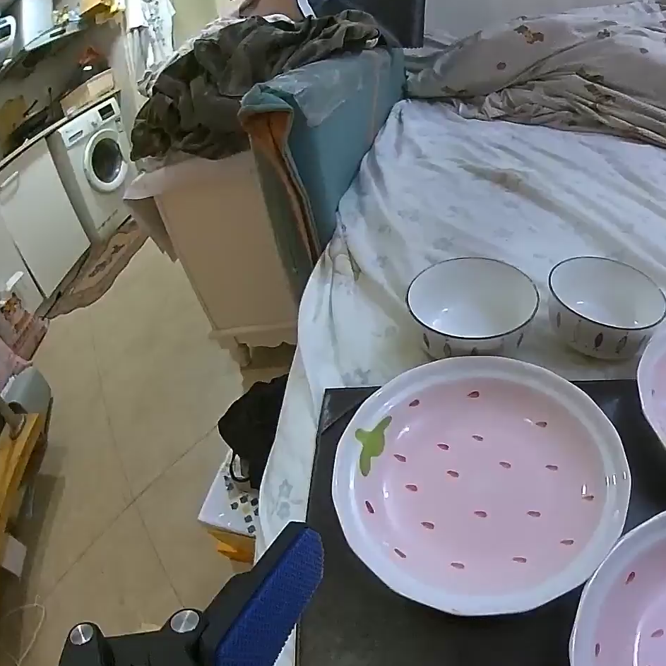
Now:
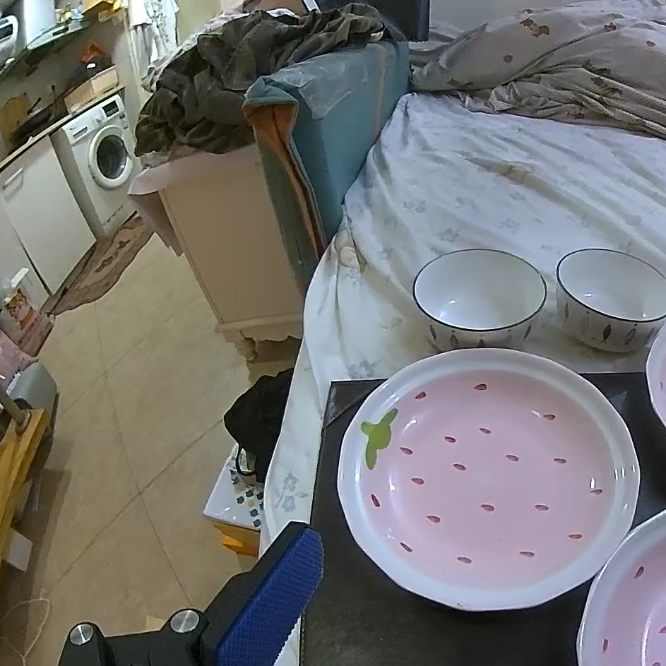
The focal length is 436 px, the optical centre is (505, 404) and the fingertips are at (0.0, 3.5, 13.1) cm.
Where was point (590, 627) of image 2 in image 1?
[582, 632]
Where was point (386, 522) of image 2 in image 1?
[380, 528]
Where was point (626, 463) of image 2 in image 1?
[617, 470]
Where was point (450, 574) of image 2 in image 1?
[444, 579]
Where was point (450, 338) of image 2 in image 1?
[443, 346]
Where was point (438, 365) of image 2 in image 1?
[431, 373]
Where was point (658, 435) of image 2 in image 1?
[649, 442]
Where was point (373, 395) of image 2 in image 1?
[367, 403]
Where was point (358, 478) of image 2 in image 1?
[352, 485]
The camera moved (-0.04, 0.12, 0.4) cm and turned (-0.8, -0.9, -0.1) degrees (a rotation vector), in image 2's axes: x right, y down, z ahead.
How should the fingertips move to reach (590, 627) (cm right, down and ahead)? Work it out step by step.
Same point in image 1: (582, 632)
Lens distortion: too large to triangulate
Depth ≈ 21.3 cm
Right of the camera ≈ 4.7 cm
Down from the camera ≈ 12.2 cm
From the fingertips = (right, down, depth) − fingertips = (4.7, 12.2, 21.3) − (0.0, 3.5, 13.1) = (4.7, 8.7, 8.2) cm
Between the fingers? no
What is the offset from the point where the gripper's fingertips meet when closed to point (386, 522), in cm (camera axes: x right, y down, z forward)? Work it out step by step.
Same point in image 1: (380, 528)
Lens distortion: small
Corrected for the turn = (380, 528) rotated by (0.8, 0.9, 0.1) degrees = (388, 521)
Parallax in x = 388 − 386 = 2 px, too small to triangulate
Depth ≈ 25.7 cm
Right of the camera ≈ -7.4 cm
Down from the camera ≈ 7.3 cm
From the fingertips = (right, down, depth) − fingertips = (-7.4, 7.3, 25.7) − (0.0, 3.5, 13.1) = (-7.4, 3.8, 12.6) cm
Between the fingers? no
